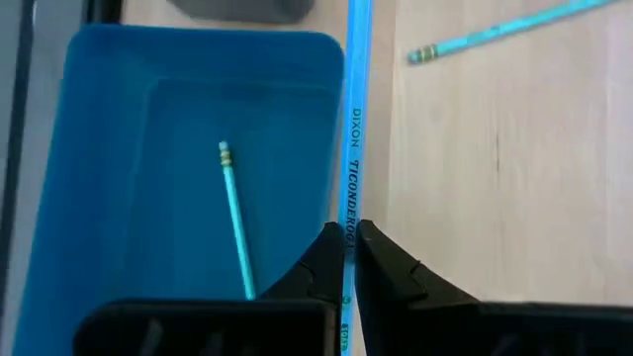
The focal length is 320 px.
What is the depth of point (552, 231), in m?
0.21
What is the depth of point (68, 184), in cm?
21.8
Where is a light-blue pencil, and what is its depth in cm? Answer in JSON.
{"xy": [429, 52], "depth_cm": 23.1}
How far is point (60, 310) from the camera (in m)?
0.23
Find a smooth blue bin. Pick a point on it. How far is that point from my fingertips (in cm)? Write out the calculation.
Where the fingertips would meet: at (349, 237), depth ≈ 11.0 cm
Smooth blue bin: at (170, 90), depth ≈ 26.5 cm
Ahead = object depth − fingertip depth = 26.5 − 11.0 = 15.5 cm
Right of the fingertips ≈ -13.4 cm
Down from the fingertips ≈ -9.4 cm
Distance = √(ahead² + right² + down²) = √(15.5² + (-13.4)² + (-9.4)²) = 22.5 cm
